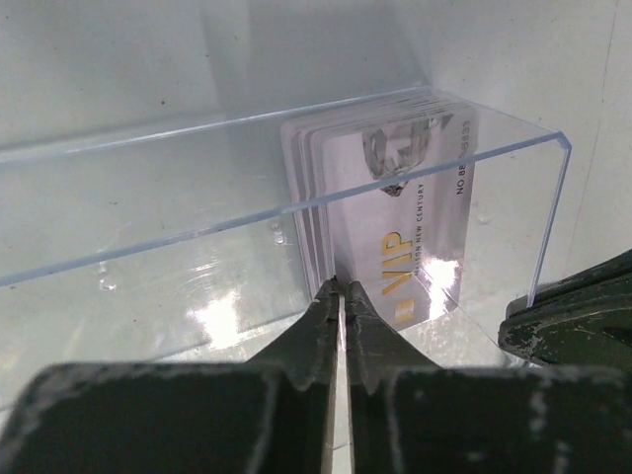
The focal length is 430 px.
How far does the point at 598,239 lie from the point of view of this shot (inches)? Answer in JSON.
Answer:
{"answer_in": 9.5}
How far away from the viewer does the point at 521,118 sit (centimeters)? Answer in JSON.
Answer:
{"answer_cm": 17.4}
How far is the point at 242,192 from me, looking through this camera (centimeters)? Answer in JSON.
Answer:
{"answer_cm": 14.9}
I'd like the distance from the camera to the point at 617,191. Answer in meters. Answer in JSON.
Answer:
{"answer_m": 0.224}
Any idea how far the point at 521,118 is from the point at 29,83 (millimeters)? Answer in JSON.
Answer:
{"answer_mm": 173}
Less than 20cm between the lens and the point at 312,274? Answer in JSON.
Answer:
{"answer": true}
